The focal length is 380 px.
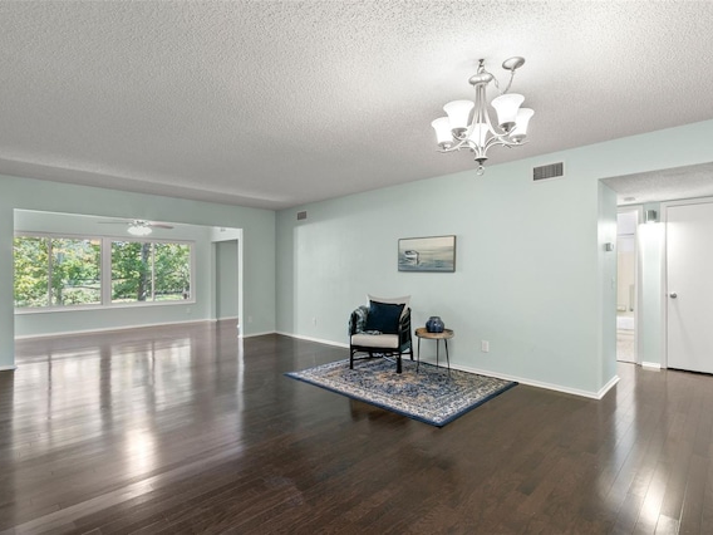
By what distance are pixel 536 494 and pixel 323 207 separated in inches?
215

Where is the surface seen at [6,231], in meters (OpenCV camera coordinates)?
(-4.55, -0.47, 5.00)

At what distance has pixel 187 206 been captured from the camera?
6.54 m

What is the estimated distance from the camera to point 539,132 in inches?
136

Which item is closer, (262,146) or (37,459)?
(37,459)

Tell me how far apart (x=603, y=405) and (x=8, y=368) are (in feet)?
23.1

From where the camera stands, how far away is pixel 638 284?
5.07 metres

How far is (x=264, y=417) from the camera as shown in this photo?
11.0 ft

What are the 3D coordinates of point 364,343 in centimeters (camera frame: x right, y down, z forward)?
(10, 94, 467)

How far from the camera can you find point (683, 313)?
4734 millimetres

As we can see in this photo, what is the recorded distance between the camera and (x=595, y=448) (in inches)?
107

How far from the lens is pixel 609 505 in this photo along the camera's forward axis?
6.76 ft

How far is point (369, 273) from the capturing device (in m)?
6.02

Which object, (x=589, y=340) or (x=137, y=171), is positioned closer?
(x=589, y=340)

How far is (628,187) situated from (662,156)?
30.1 inches

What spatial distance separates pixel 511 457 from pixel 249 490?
5.73ft

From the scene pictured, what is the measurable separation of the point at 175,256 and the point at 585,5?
954 centimetres

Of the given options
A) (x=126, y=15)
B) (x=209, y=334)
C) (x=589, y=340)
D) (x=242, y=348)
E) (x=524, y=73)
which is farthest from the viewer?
(x=209, y=334)

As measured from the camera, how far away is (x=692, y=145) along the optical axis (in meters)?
3.23

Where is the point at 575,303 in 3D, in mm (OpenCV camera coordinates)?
(2274, 371, 3879)

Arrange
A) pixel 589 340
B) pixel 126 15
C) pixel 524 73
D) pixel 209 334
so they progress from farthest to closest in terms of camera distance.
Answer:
1. pixel 209 334
2. pixel 589 340
3. pixel 524 73
4. pixel 126 15

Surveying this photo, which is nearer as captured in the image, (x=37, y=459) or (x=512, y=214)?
(x=37, y=459)

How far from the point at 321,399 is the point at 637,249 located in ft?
15.3
